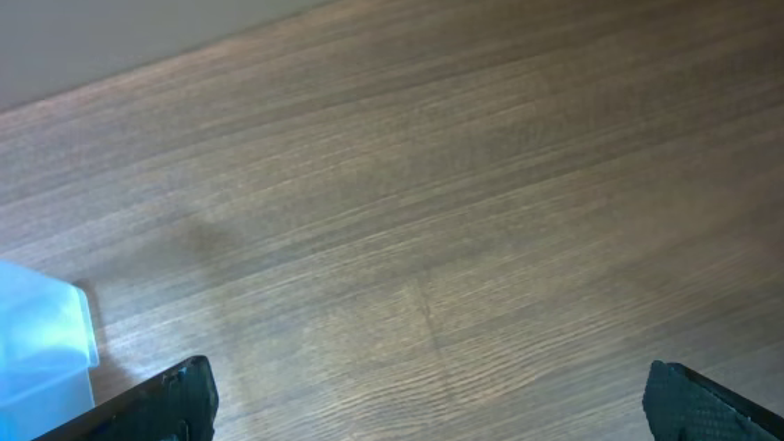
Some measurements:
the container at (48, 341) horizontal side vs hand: Left
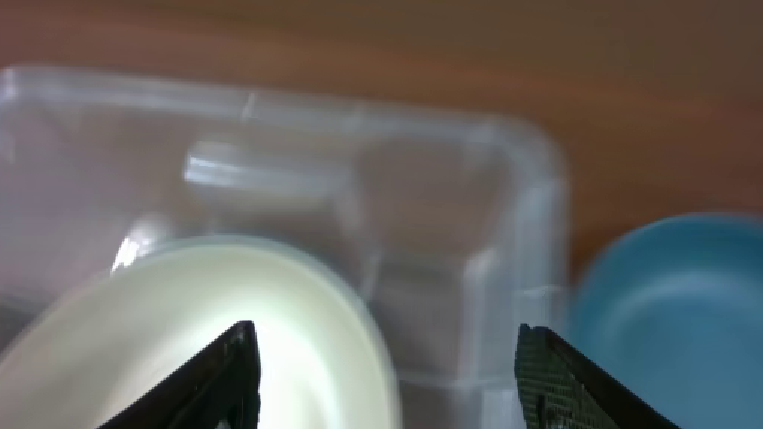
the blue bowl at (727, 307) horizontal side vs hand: Right
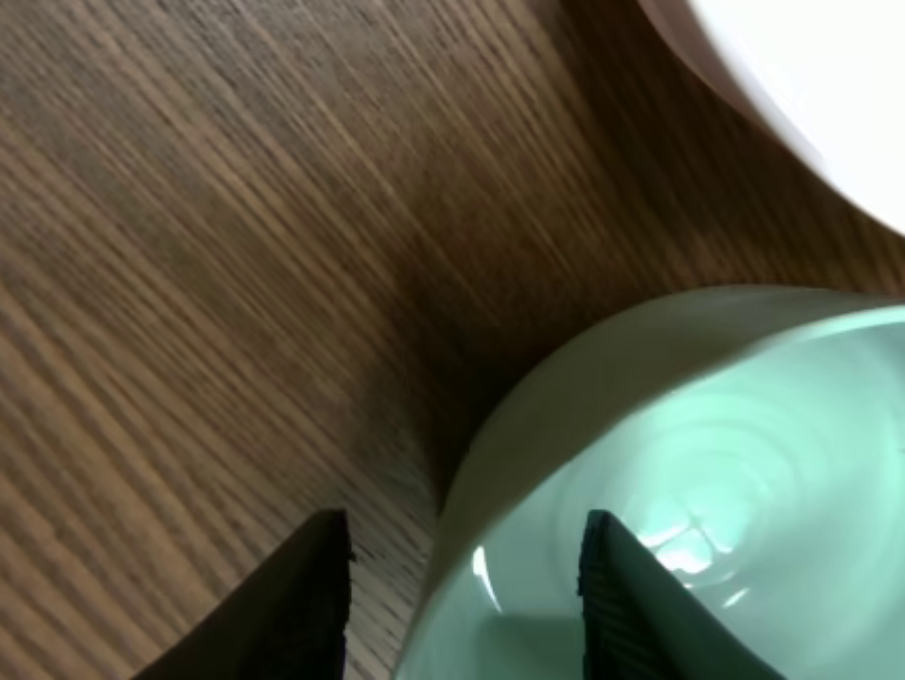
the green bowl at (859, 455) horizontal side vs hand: Right
